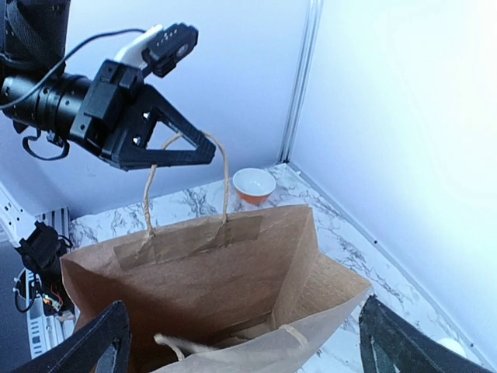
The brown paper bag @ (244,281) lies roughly 25.3 cm from the fingertips.
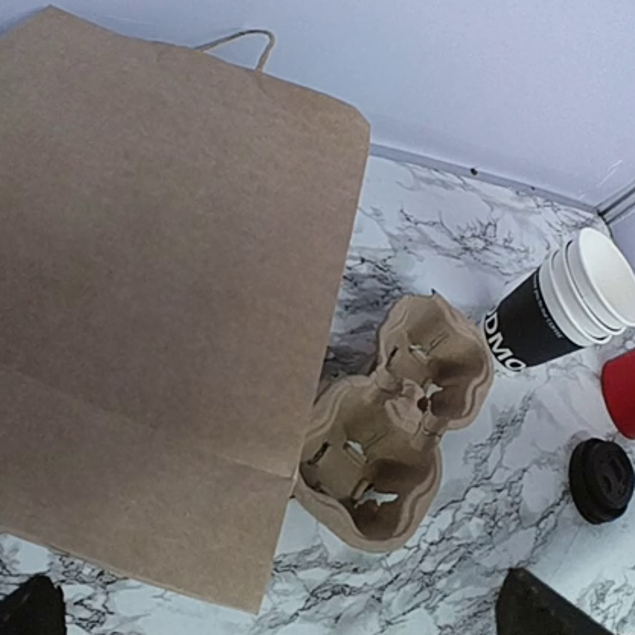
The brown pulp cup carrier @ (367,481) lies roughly 27.2 cm from the fingertips.
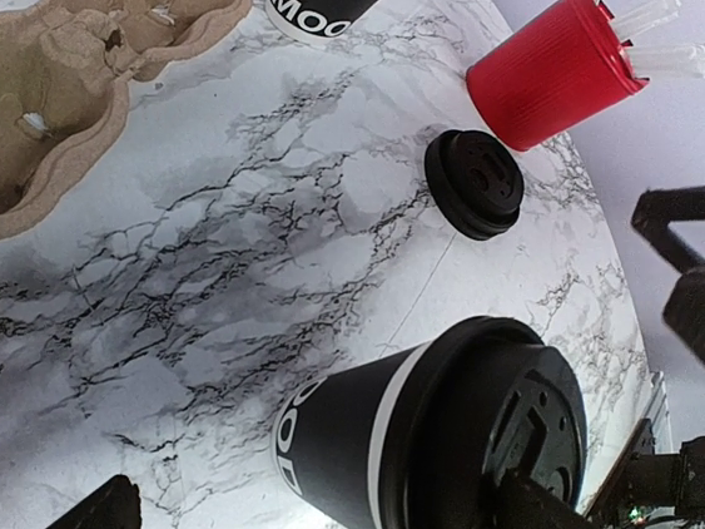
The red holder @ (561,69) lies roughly 36.5 cm from the fingertips.
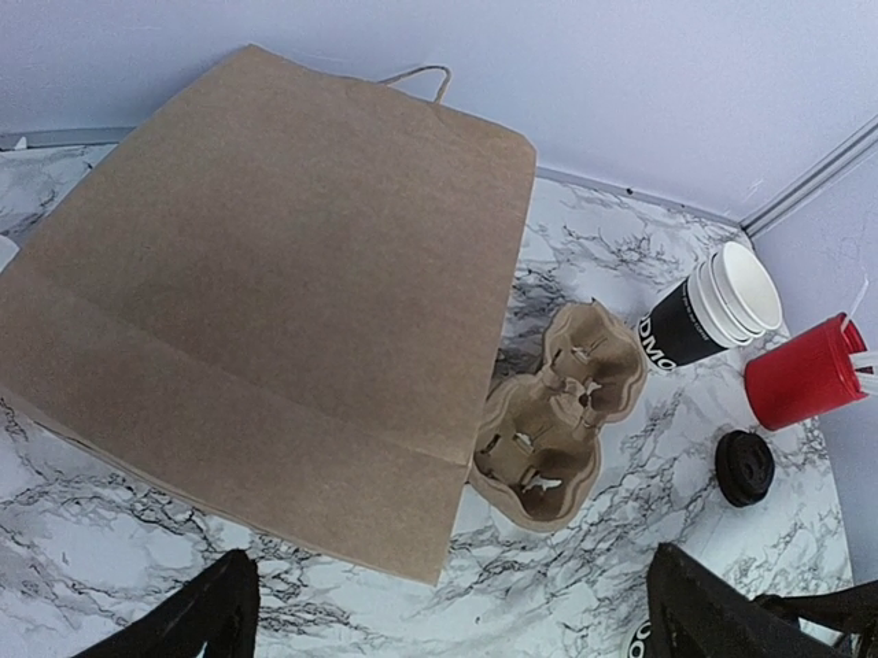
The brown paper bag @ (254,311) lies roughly 16.2 cm from the fingertips.
